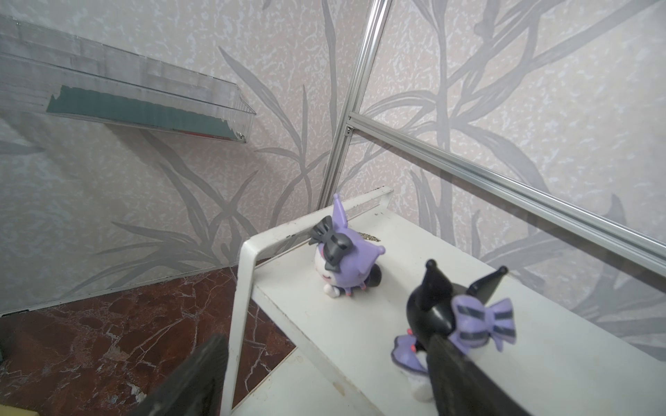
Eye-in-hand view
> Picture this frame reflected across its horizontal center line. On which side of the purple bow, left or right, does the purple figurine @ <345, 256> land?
left
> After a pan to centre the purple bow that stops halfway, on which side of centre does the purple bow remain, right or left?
right
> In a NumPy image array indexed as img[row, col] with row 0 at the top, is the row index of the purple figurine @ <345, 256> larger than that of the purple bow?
no
